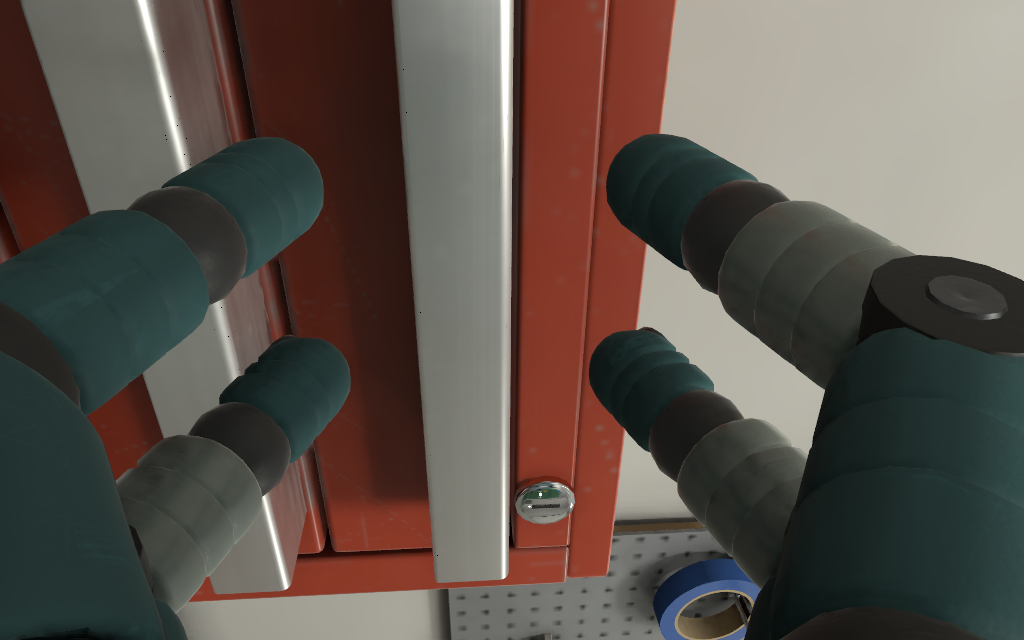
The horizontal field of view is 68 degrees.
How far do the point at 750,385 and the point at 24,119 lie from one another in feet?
1.954

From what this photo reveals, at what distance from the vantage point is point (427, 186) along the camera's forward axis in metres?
0.167

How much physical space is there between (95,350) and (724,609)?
33.10 inches

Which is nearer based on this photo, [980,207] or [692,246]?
[692,246]

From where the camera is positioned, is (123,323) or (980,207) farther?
(980,207)

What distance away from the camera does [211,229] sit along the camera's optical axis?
0.306 ft

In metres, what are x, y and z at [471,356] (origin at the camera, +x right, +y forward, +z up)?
(-0.010, 0.194, -0.009)

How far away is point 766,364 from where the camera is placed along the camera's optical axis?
657mm

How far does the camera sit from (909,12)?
0.500 meters

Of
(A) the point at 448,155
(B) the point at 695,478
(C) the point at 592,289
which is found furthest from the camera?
(C) the point at 592,289

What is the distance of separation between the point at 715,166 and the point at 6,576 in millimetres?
90

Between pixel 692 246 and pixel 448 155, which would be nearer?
pixel 692 246

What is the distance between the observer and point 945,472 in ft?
0.182

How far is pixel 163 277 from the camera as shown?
8.5 centimetres

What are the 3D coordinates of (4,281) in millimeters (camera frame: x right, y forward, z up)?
(-51, 76, 4)

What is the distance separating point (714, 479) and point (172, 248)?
0.079 metres

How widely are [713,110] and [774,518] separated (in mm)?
472

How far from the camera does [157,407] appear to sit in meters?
0.196

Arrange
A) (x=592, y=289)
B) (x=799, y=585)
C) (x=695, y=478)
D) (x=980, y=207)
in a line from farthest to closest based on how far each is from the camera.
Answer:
(x=980, y=207) → (x=592, y=289) → (x=695, y=478) → (x=799, y=585)

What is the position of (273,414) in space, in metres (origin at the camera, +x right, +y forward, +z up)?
(-0.038, 0.119, -0.015)

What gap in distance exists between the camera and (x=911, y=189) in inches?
22.54

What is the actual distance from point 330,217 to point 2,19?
0.086 meters

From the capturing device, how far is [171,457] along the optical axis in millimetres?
107
